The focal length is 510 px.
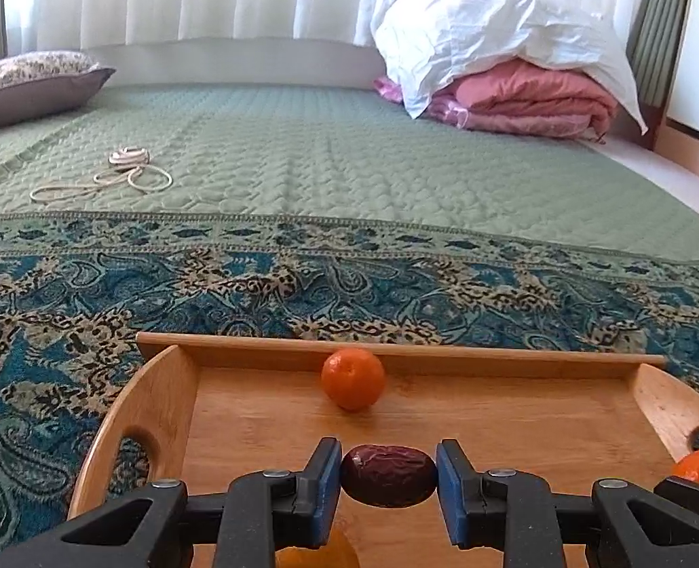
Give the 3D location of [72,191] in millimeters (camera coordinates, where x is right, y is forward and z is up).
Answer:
(-358, 578, 125)

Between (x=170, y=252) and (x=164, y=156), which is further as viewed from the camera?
(x=164, y=156)

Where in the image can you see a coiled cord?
[124,172]

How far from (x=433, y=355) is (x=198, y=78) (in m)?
1.401

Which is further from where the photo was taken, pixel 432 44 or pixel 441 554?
pixel 432 44

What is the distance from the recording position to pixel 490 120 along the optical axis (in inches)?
45.58

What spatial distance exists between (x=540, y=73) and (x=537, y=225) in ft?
2.385

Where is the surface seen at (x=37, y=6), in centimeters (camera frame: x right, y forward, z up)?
(-99.6, 119.3, 89.2)

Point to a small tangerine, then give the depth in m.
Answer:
(353, 377), 0.271 m

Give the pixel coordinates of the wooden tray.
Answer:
(531, 417)

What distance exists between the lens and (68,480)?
21.6cm

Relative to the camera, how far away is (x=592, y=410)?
0.300m

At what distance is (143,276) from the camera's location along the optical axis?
395 millimetres

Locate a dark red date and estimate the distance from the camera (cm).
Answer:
(389, 476), 12.4 cm

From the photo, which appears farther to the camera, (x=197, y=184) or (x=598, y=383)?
(x=197, y=184)

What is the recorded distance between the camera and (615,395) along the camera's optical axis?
0.317 metres

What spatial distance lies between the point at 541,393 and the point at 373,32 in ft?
4.364

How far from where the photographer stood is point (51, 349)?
11.83 inches

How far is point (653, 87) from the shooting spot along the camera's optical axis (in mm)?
1391

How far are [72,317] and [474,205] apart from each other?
50.4cm

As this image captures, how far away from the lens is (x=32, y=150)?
0.723 metres
